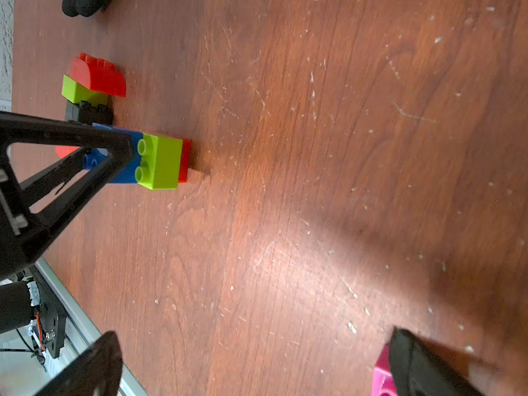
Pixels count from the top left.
What's the approach distance from the fingertips to the small red lego brick at (93, 72), in millimeters? Digits only. -> 194
What vertical correction in the tool frame aligns the tool tip with the lime green brick at (77, 92), in millimeters? Digits only. Use signs: + is down. -> -50
Can you confirm the small red lego brick at (93, 72) lies to the right of the end effector? True or false? -> False.
State whether the lime green brick at (77, 92) appears left or right of the gripper. -> left
In camera terms, does the TCP go up or down to point at the small red lego brick at (93, 72)? -> up
The lime green brick at (77, 92): still ahead of the fingertips after they advance 99 millimetres in the direction they face? True or false? -> True.
